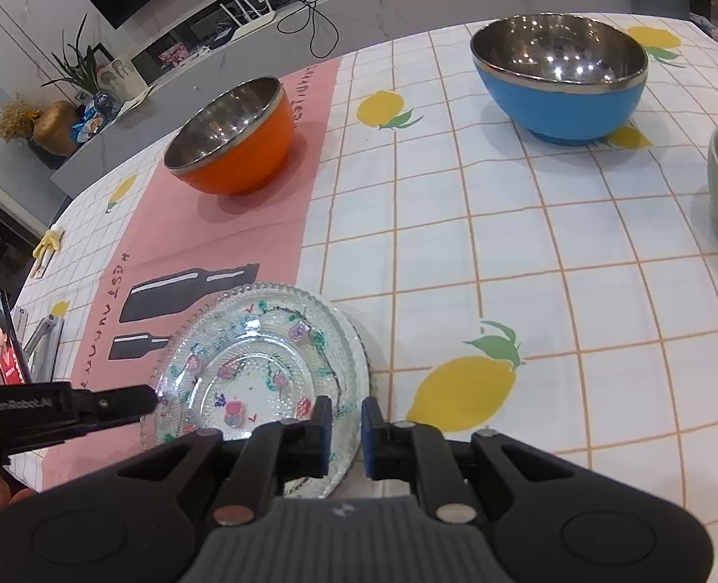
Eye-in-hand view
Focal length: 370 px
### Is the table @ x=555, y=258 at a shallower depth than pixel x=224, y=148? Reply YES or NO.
YES

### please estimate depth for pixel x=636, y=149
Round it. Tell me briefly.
Around 21cm.

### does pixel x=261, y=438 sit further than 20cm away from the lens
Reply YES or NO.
NO

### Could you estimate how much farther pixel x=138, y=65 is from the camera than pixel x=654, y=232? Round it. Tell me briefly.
133cm more distance.

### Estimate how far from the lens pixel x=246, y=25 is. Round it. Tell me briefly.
Close to 129cm.

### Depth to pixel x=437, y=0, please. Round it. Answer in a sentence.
Pixel x=437, y=0 sits about 108cm away.

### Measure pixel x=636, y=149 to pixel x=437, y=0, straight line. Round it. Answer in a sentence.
They're about 131cm apart.

